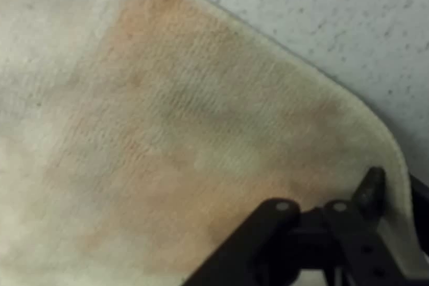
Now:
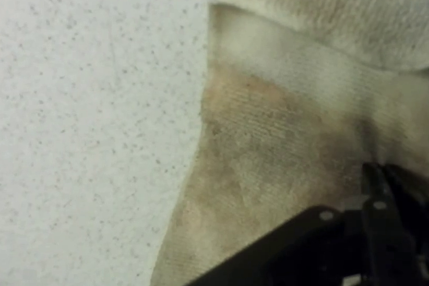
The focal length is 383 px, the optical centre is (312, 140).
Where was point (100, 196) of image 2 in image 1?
out of view
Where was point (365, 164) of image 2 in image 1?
moved
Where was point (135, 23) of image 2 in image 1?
out of view
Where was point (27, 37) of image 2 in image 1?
out of view
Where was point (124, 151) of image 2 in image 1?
out of view
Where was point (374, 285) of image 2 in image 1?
on the gripper
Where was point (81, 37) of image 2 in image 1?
out of view
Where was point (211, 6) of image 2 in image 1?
out of view
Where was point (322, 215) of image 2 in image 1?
on the gripper
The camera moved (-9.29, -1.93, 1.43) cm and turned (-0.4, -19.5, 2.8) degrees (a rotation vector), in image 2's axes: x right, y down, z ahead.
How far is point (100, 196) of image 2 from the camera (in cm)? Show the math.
Match in image 1: out of view, so can't triangulate
Estimated depth ≈ 22.1 cm
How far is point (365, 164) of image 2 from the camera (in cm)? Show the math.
Match in image 1: it moved, so can't triangulate
Estimated depth ≈ 16.6 cm
